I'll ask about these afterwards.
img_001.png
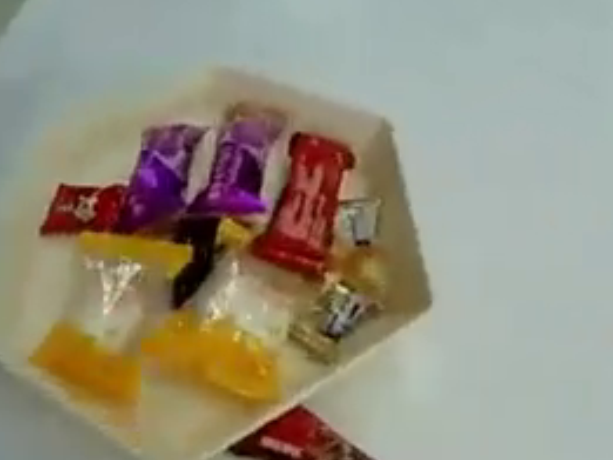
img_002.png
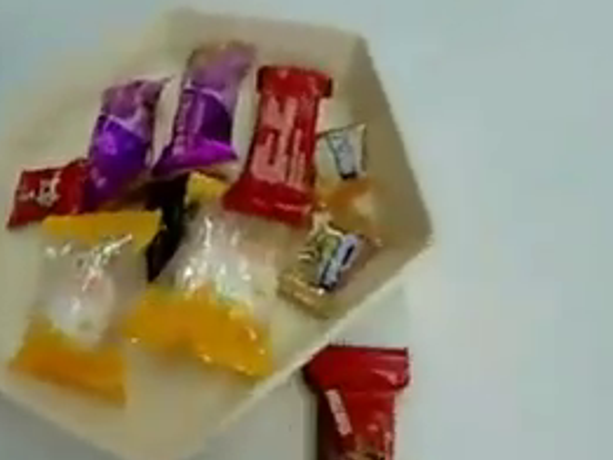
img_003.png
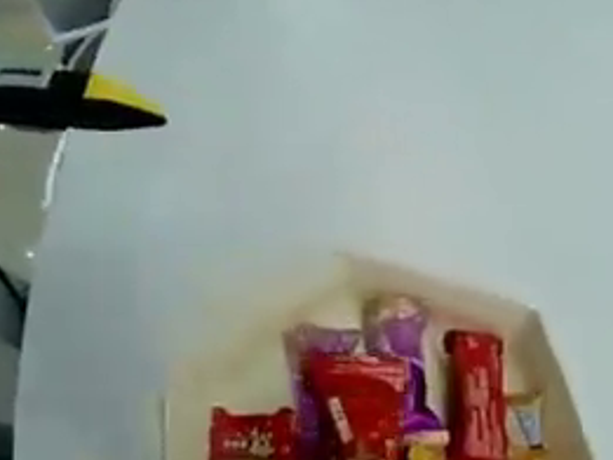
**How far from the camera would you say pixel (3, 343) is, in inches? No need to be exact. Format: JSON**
{"answer_in": 12}

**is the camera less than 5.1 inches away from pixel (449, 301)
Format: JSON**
{"answer": false}

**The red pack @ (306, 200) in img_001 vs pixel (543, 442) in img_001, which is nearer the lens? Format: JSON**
{"answer": "pixel (543, 442) in img_001"}

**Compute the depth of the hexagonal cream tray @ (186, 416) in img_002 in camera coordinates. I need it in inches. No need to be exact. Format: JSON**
{"answer_in": 6}

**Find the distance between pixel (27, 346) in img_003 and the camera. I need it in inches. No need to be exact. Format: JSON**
{"answer_in": 11}

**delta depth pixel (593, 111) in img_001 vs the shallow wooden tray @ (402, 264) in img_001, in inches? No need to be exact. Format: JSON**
{"answer_in": 5}

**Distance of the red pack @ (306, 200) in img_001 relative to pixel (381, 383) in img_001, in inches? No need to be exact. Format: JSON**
{"answer_in": 4}

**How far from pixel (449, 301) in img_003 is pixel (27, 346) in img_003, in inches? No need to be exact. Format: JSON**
{"answer_in": 11}

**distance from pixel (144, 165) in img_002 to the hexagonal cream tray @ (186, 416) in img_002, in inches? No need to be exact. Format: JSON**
{"answer_in": 4}

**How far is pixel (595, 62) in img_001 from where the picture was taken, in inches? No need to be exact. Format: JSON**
{"answer_in": 16}

